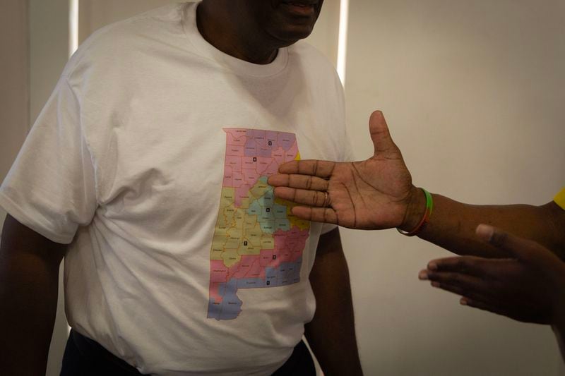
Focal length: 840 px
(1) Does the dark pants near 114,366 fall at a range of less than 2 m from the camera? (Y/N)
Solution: Y
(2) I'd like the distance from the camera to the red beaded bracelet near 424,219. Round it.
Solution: around 1.2 m
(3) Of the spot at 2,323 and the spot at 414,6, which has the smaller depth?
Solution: the spot at 2,323
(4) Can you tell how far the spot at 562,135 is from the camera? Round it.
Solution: around 1.8 m
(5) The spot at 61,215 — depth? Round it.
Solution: around 1.1 m
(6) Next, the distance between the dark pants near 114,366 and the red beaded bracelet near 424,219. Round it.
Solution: around 0.5 m
